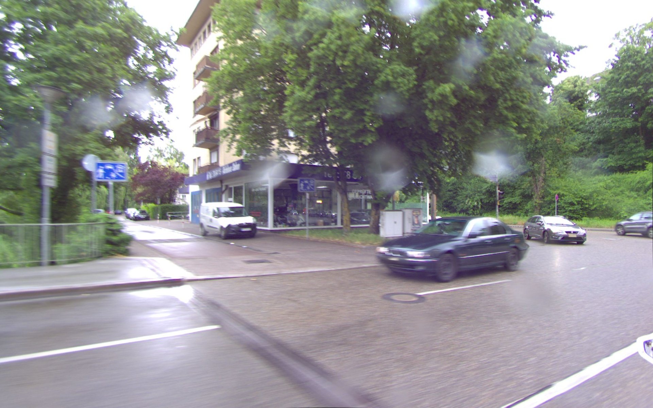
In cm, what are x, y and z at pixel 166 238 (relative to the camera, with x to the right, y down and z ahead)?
(-754, 143, 1552)

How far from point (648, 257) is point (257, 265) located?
1276cm

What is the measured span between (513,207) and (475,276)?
40106 millimetres

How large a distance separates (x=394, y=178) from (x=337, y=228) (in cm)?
502

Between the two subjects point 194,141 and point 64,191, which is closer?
point 64,191

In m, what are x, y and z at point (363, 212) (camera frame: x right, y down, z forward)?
(2.71, 0.48, 26.46)

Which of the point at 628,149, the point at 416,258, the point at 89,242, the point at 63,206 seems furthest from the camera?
the point at 628,149

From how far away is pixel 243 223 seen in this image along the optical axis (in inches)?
667

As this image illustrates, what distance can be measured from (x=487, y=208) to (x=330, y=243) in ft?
128

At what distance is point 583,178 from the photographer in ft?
123

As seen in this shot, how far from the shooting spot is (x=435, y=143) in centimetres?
1517

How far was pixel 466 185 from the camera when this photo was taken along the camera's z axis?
47.8 m

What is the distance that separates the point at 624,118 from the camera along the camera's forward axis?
38.8 metres

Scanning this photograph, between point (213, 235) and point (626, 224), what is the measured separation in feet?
87.8

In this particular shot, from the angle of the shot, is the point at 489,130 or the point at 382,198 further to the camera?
the point at 382,198

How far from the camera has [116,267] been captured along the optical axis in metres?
10.0

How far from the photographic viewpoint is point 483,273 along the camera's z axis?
327 inches

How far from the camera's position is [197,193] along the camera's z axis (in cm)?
3141

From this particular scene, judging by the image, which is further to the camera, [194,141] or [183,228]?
[194,141]

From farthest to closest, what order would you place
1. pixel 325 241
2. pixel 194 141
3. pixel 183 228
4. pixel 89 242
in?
pixel 194 141
pixel 183 228
pixel 325 241
pixel 89 242

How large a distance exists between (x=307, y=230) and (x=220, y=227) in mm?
4501

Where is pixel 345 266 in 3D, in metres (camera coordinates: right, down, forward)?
(0.47, 1.60, 9.30)

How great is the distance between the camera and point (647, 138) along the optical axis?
44.0 meters
